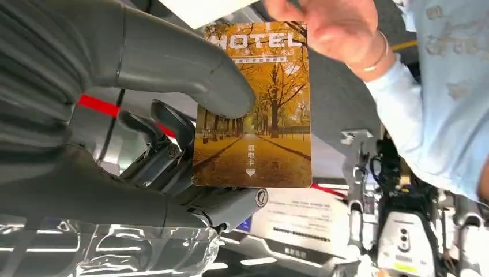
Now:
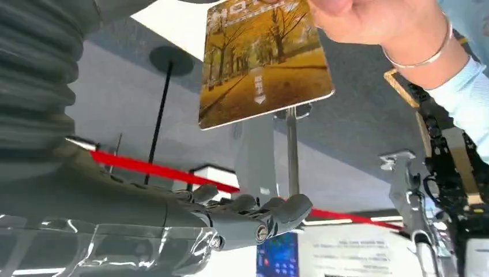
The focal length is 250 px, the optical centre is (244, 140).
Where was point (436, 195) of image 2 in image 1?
[378, 173]
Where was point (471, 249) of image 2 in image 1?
[391, 219]
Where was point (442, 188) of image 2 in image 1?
[383, 168]
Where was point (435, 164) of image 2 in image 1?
[383, 147]
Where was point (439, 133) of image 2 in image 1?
hidden
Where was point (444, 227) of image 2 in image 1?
[378, 199]
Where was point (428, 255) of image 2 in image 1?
[357, 220]
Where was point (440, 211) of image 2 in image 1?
[379, 186]
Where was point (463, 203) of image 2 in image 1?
[396, 183]
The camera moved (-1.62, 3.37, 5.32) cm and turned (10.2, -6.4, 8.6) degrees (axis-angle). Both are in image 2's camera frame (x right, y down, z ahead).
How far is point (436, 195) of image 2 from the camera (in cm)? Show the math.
Same point in image 1: (378, 173)
Lens distortion: small
Without the rotation = (378, 173) rotated by (-10.2, 6.4, -8.6) degrees = (429, 199)
Disparity in x = 429 - 436 = -7 px, too small to triangulate
Depth by eye ~ 157.3 cm
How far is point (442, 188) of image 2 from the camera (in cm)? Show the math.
Same point in image 1: (383, 168)
Lens distortion: small
Without the rotation = (383, 168) rotated by (-10.2, 6.4, -8.6) degrees = (434, 192)
Disparity in x = 434 - 442 = -8 px, too small to triangulate
Depth by eye ~ 155.2 cm
